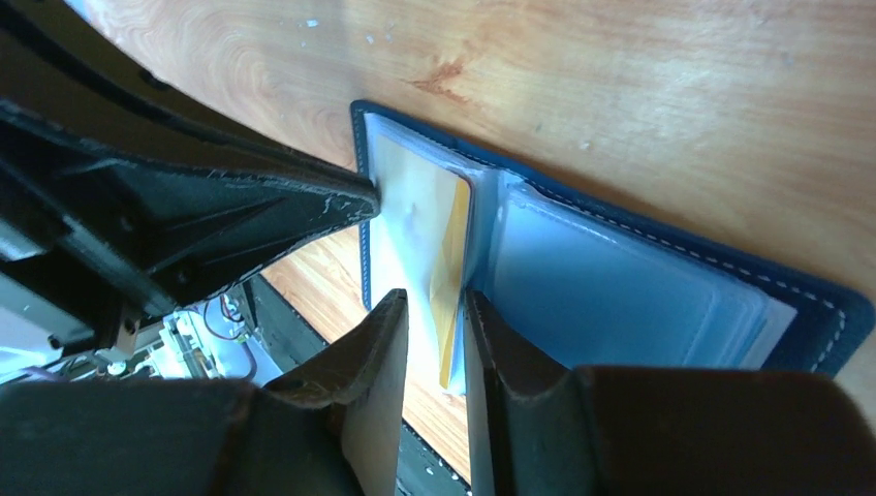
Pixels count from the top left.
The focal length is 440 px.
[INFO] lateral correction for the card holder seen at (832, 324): Right 7.8 centimeters.
